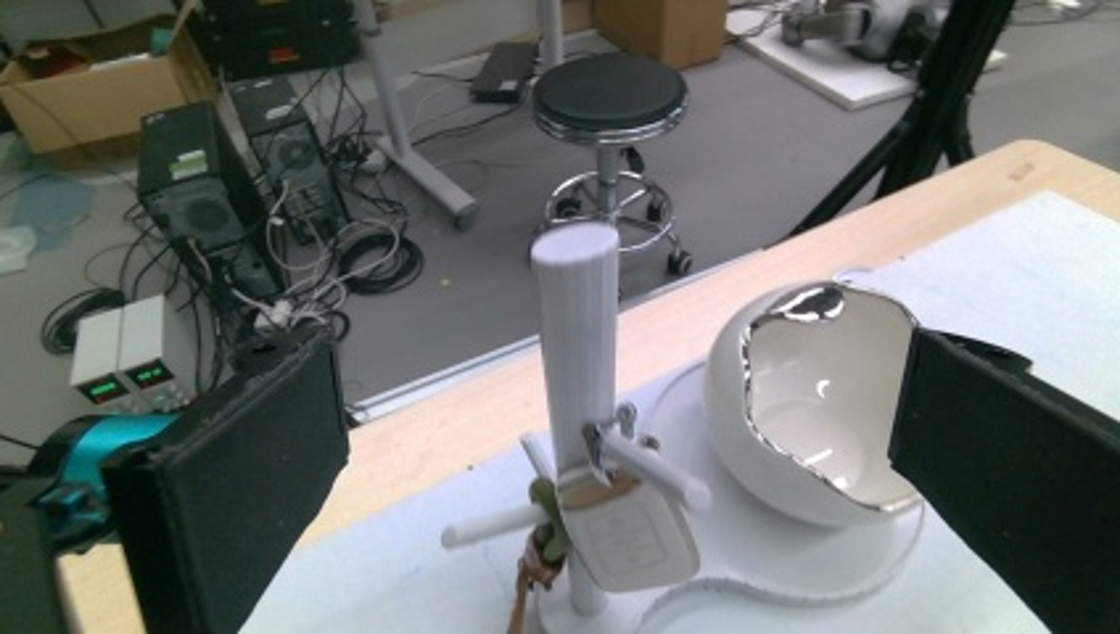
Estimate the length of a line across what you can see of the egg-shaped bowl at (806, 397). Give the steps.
Actual size ≈ 12.4 cm
Edge pixels: (810, 283), (810, 521)
Apparent size = 521 − 283 = 238 px
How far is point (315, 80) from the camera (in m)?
2.376
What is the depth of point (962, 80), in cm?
115.4
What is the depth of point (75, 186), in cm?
191.7
